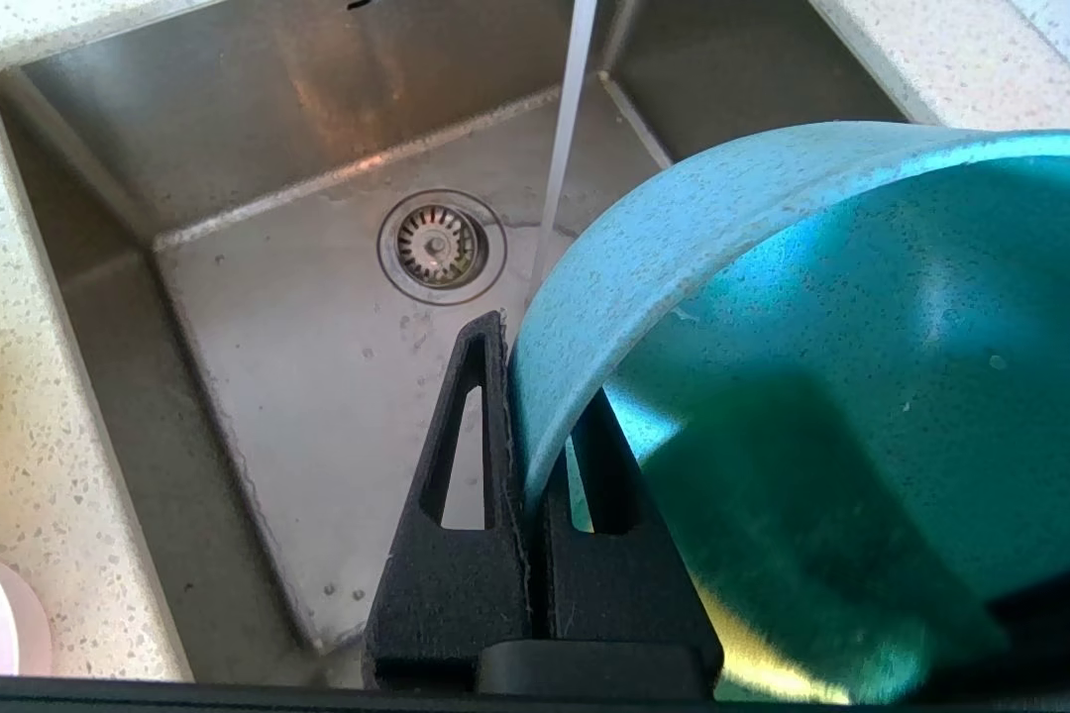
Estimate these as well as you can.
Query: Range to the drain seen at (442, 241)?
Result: Estimated at 0.614 m.
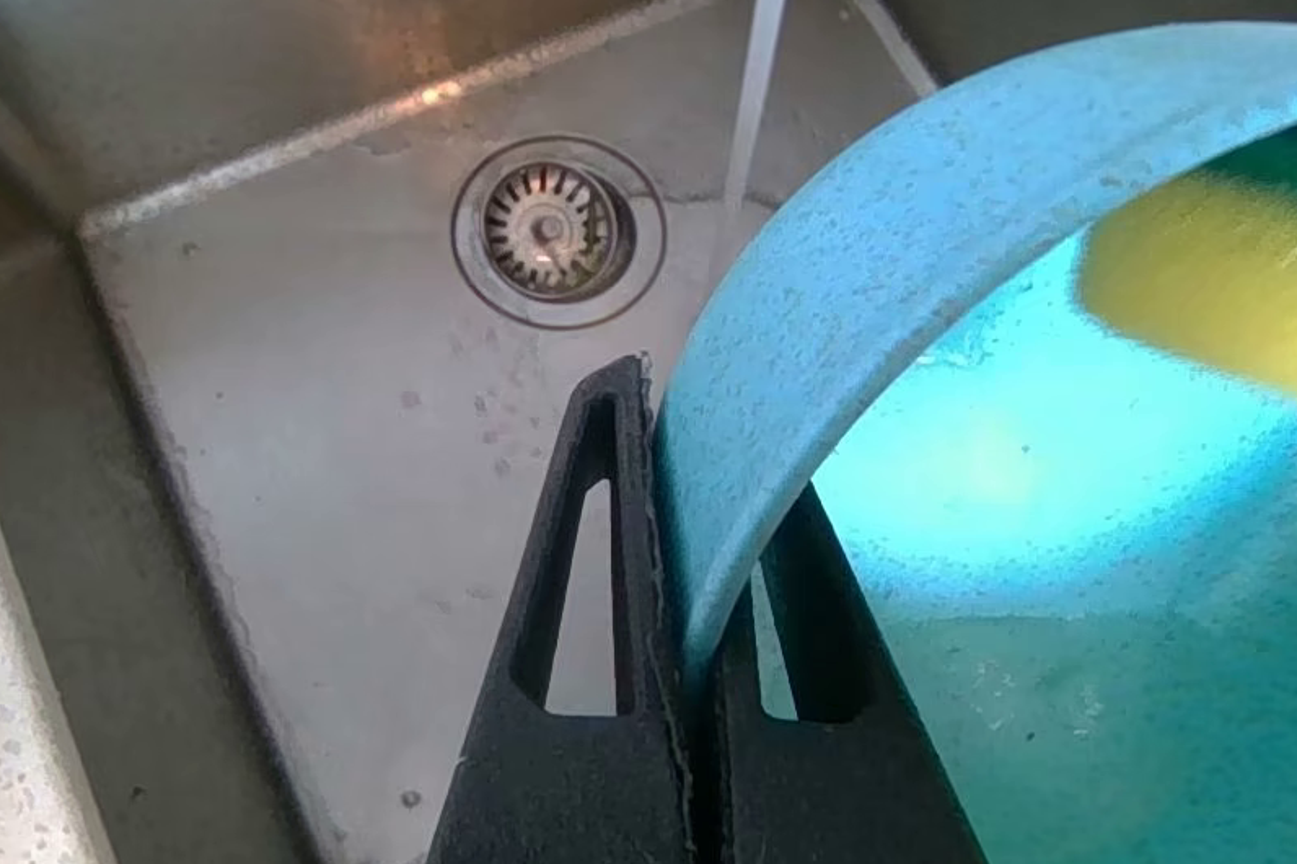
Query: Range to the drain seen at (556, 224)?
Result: Estimated at 0.607 m.
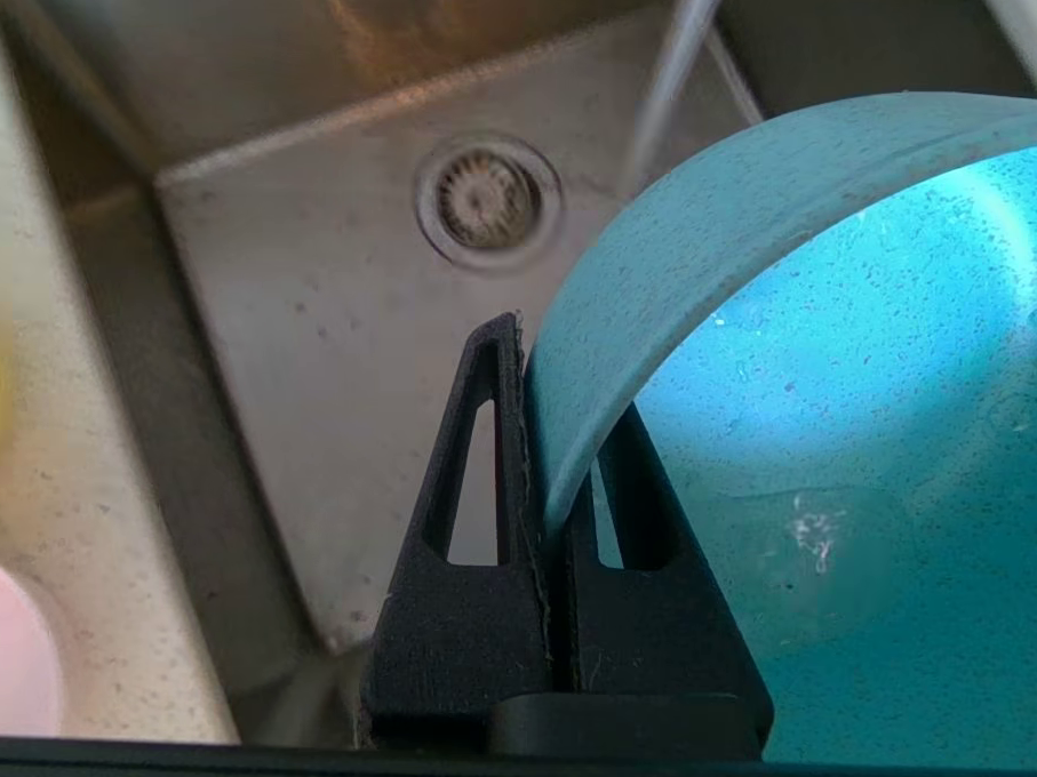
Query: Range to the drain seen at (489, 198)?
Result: Estimated at 0.609 m.
